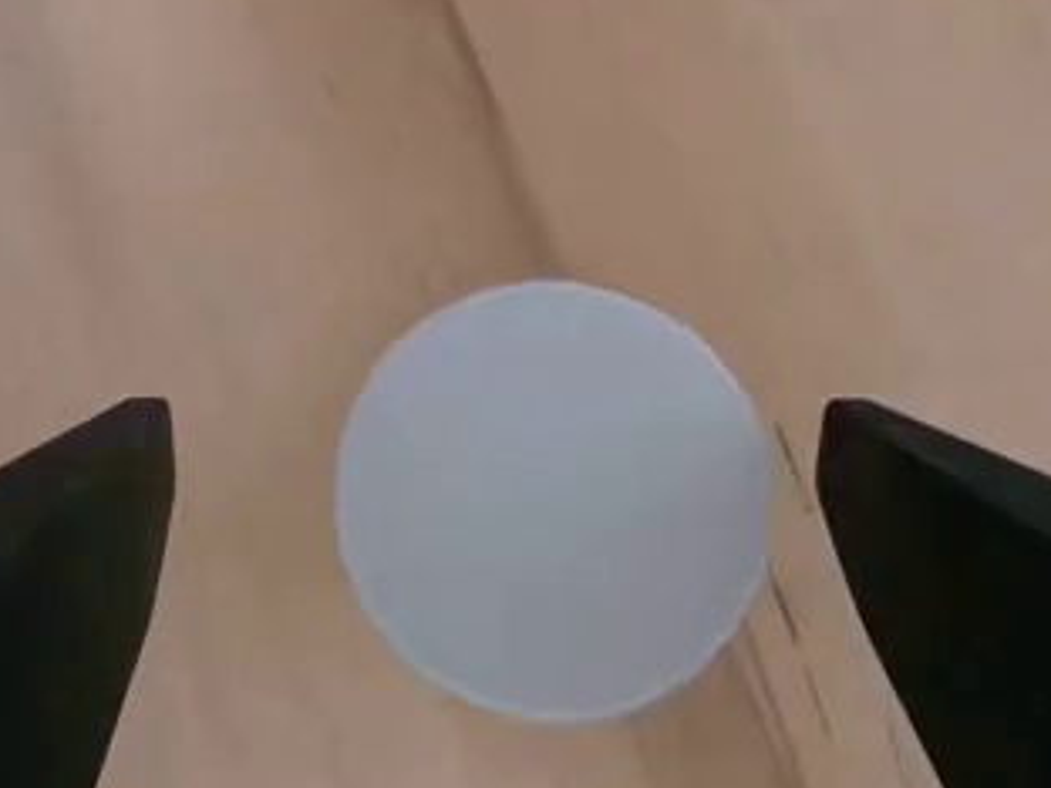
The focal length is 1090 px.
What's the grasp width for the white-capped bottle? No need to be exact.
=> 4 centimeters
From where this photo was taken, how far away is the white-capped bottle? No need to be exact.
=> 11 centimeters
